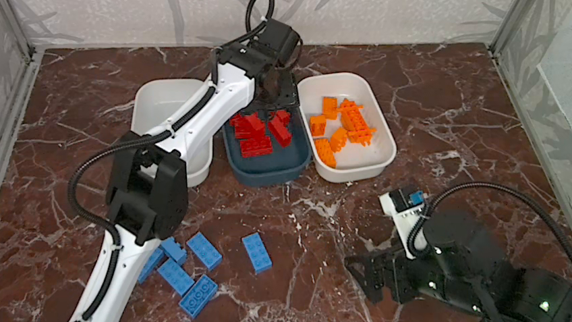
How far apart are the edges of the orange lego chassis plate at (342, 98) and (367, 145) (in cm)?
11.2
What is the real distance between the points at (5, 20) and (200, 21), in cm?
44.9
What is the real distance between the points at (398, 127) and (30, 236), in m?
0.778
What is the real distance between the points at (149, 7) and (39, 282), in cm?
63.2
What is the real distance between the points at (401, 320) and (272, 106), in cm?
41.8
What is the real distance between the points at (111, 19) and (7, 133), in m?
0.356
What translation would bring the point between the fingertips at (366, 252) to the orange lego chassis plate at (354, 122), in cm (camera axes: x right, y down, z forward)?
4.4, -18.0, 27.8
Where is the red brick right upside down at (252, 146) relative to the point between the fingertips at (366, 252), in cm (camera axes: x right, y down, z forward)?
-16.8, -13.1, 26.3
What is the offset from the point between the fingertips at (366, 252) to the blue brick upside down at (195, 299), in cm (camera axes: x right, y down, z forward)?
-26.7, 10.4, 7.7
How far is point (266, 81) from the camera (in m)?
0.739
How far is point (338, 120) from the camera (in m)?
1.085
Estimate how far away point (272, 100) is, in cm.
87.4
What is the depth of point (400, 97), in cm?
113.6
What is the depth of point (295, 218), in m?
0.945
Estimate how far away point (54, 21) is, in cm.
121.3
